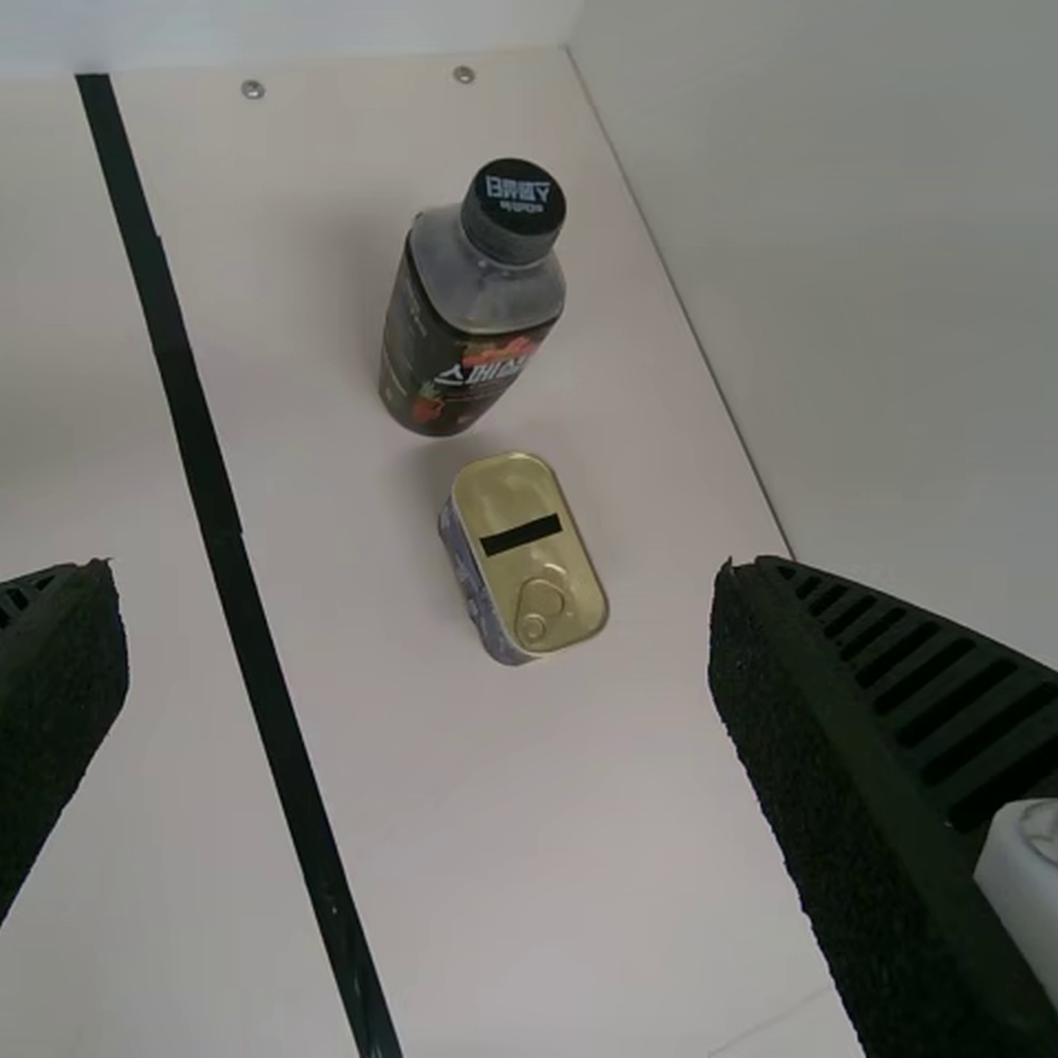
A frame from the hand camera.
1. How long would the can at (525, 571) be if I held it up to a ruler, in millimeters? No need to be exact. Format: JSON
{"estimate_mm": 98}
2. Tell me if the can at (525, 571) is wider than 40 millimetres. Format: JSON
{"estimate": true}
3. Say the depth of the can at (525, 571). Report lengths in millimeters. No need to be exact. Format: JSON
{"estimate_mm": 420}
